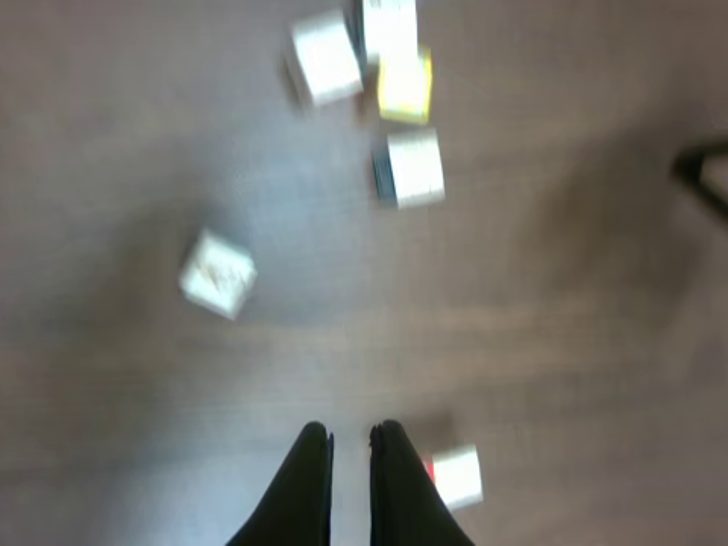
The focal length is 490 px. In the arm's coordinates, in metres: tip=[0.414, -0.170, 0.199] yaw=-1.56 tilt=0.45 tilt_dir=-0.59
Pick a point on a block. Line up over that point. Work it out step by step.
Block: at (216, 279)
Going straight down, the gripper lands at: (250, 299)
Error right in the picture ~ -0.020 m
Error up in the picture ~ 0.015 m
Picture right, in the arm's axes = (cos(yaw), sin(yaw)) = (cos(-1.56), sin(-1.56)) = (0.011, -1.000)
Picture up, in the arm's axes = (-sin(yaw), cos(yaw)) = (1.000, 0.011)
Move = error right * picture right + error up * picture up = -0.020 * (0.011, -1.000) + 0.015 * (1.000, 0.011) = (0.015, 0.020) m
Target = tip + move = (0.414, -0.170) + (0.015, 0.020) = (0.429, -0.150) m
Distance to move = sqrt(0.015**2 + 0.020**2) = 0.025 m
Lined up before the move (within 0.02 m)? 0.025 >= 0.02, so no
